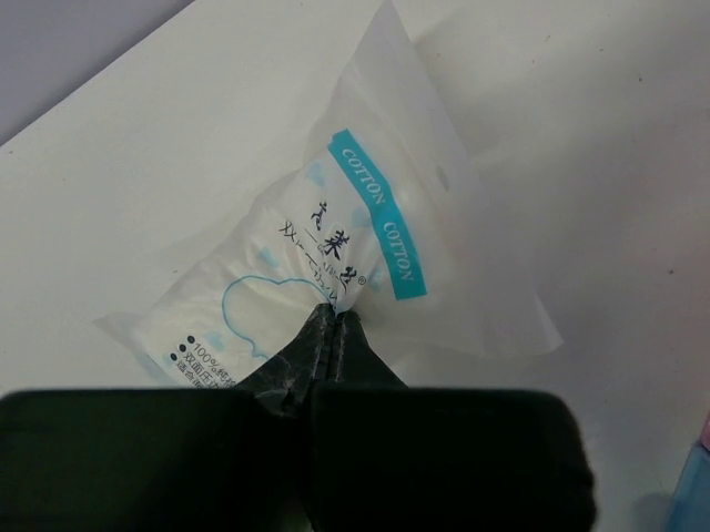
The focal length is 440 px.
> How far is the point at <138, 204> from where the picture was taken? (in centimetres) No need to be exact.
It's 21 cm away.
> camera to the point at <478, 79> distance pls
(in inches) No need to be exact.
Depth: 6 in.
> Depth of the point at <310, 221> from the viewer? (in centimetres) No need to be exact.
15 cm or so.
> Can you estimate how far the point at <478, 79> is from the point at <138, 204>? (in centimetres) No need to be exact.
Somewhere around 17 cm.
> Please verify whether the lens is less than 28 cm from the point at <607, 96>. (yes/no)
yes
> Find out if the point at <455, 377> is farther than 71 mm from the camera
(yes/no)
yes
